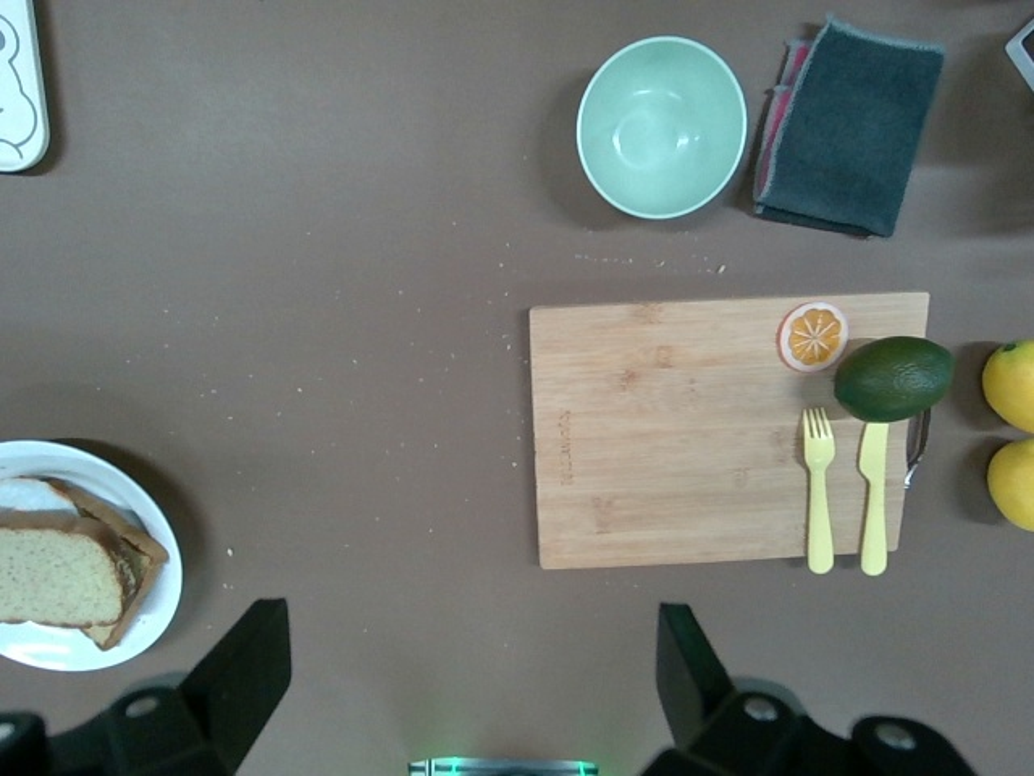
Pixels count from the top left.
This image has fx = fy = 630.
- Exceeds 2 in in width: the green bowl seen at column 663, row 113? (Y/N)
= Y
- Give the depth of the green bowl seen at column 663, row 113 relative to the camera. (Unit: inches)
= 18.4
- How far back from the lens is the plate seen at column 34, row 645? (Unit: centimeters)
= 57.7
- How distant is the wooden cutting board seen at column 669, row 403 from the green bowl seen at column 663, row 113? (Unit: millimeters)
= 227
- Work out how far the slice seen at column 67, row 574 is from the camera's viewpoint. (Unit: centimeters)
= 51.4
